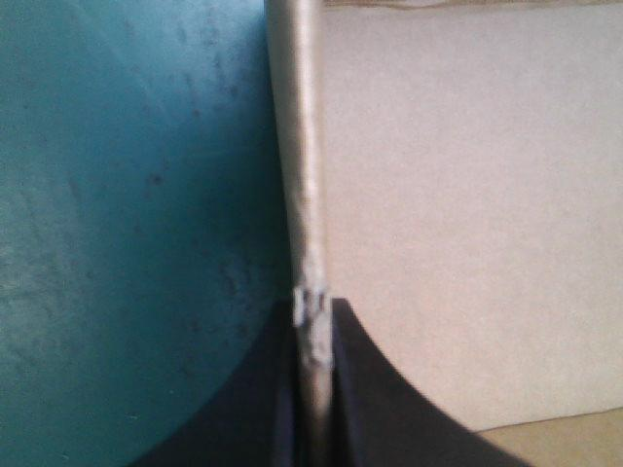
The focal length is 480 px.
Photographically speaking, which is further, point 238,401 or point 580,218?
point 580,218

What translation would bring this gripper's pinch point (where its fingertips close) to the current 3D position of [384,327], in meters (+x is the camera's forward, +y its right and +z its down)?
(0.068, 0.028, 0.014)

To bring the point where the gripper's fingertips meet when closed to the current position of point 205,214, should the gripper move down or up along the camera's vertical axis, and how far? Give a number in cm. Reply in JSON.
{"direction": "up", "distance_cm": 3.0}

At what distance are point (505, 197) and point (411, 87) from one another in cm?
5.8

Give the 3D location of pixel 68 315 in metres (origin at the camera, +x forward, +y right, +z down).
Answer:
(0.172, -0.085, 0.038)

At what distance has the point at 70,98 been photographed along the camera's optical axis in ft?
0.507

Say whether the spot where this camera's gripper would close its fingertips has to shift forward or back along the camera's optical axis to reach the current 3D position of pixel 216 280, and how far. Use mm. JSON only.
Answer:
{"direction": "forward", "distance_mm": 56}

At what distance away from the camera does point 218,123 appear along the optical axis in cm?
16.3

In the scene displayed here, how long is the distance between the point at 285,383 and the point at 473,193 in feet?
0.415

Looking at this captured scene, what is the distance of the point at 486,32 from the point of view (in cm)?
16.5

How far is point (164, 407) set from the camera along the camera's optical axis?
0.604 feet

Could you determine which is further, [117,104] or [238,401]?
[117,104]

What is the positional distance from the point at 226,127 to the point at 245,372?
0.098 metres

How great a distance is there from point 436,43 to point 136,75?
99mm

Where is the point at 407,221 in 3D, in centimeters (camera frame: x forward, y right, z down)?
(18.0, 3.7, 0.4)

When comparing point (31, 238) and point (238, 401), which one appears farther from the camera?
point (31, 238)

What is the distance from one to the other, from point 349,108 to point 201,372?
112 millimetres

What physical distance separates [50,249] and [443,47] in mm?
150

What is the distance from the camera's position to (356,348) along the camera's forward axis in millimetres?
91

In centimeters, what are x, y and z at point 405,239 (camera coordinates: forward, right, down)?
(18.2, 3.7, 1.1)

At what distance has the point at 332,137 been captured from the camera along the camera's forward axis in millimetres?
165

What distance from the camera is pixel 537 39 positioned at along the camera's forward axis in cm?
16.9

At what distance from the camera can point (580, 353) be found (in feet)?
0.685

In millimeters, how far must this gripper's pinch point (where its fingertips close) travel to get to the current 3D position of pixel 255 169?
69

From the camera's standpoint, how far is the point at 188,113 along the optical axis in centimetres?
16.1
